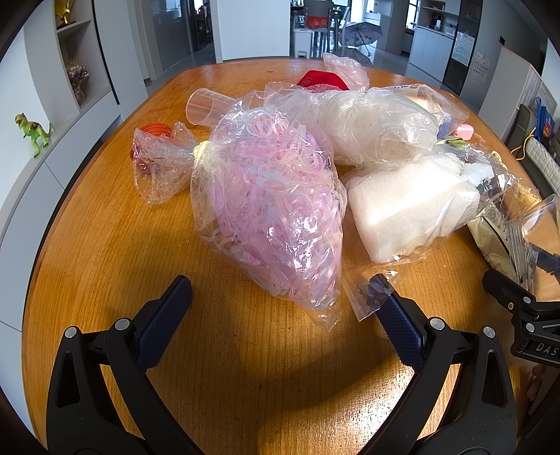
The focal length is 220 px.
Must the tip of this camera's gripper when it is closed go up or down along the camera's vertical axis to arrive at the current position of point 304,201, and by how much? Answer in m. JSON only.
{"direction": "up", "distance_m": 0.043}

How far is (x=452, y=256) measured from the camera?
0.384 feet

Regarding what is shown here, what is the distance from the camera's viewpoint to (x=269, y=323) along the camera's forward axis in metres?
0.099

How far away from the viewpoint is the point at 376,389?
0.076m

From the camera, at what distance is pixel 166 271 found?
0.373ft

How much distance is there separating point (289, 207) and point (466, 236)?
15.6cm

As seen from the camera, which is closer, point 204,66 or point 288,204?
point 288,204

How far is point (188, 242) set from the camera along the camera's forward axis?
125 mm

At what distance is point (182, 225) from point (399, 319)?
134 millimetres

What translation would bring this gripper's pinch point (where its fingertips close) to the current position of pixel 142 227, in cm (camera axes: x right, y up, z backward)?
(-9.8, 3.2, -0.1)

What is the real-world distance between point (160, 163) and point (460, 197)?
189 mm

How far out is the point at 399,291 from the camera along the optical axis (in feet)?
0.349

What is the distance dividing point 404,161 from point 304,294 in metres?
0.090

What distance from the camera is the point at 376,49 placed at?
2696mm

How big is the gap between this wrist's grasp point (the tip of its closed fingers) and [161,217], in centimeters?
9.2

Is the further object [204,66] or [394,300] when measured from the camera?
[204,66]

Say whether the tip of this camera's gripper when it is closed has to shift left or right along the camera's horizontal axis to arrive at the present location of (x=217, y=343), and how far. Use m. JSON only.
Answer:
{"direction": "left", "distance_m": 0.031}

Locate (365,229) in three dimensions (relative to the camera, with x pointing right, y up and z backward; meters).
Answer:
(0.043, -0.003, -0.103)

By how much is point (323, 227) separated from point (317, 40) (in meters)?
3.161

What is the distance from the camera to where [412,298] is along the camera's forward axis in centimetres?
10.3

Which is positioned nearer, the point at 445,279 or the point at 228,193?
the point at 228,193

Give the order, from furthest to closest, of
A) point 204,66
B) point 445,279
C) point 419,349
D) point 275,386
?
point 204,66
point 445,279
point 275,386
point 419,349

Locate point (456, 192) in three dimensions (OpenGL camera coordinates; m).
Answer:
(0.104, 0.019, -0.095)

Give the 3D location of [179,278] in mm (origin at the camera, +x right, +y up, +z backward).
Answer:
(-50, -27, -97)

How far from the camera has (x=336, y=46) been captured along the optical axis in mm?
2428

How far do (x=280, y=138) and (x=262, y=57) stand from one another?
2543 mm

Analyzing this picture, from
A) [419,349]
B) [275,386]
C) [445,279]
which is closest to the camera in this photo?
[419,349]
